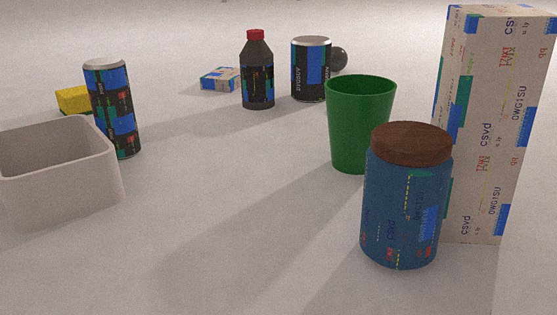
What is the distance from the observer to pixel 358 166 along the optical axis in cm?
53.1

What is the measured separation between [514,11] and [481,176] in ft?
0.46

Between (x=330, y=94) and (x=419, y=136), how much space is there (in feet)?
0.56

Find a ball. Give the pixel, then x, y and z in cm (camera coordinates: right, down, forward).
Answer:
(338, 59), at (13.1, -21.5, 92.4)

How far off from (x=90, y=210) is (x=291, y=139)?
29.7 centimetres

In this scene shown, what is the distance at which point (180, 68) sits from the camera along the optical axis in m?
1.02

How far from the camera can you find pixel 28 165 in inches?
21.84

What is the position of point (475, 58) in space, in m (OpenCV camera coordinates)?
(0.155, -0.078, 0.333)

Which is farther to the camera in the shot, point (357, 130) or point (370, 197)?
point (357, 130)

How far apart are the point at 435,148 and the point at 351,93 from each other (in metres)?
0.24

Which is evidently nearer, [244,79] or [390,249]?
[390,249]

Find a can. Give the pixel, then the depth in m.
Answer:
[310,67], 0.747 m

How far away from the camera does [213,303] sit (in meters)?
0.35

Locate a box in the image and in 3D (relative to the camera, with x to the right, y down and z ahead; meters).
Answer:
[489, 109], at (0.174, -0.039, 0.350)

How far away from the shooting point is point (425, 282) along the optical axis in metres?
0.37

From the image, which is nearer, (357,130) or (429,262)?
(429,262)

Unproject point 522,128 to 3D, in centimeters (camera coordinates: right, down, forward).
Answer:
(20.4, -2.4, 35.4)

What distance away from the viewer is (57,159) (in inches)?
22.59

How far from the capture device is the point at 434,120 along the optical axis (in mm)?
416

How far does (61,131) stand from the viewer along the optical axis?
0.56 metres
